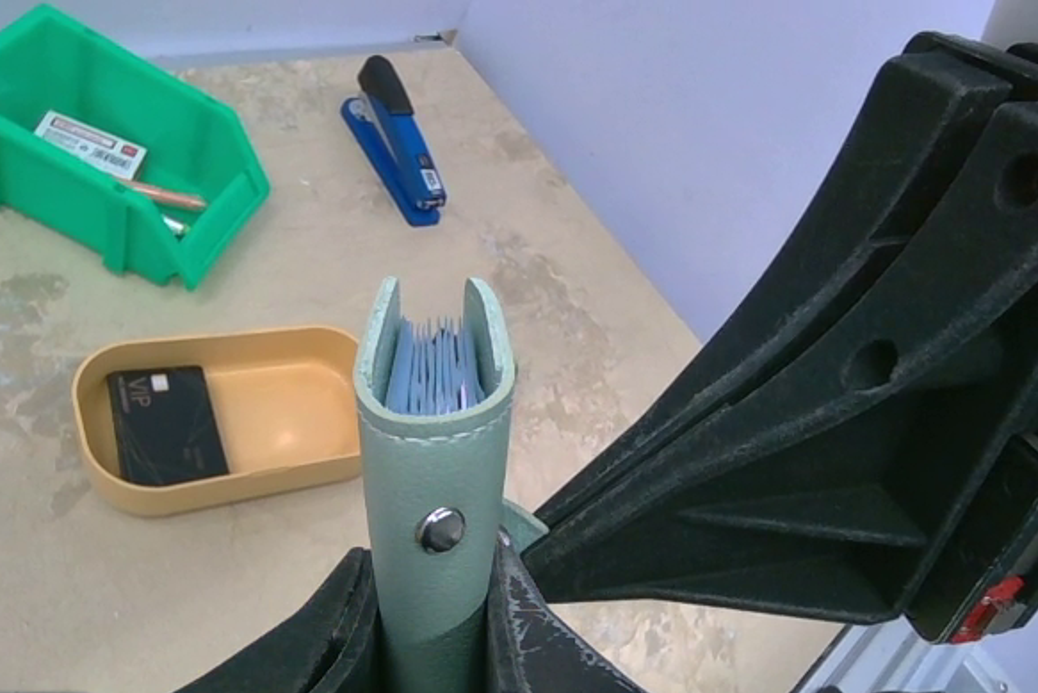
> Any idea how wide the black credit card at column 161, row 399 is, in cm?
about 5.6 centimetres
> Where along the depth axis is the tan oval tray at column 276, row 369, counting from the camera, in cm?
about 52.9 centimetres
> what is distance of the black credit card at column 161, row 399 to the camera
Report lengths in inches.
about 18.2 inches
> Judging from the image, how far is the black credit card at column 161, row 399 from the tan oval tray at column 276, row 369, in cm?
about 8.8 centimetres
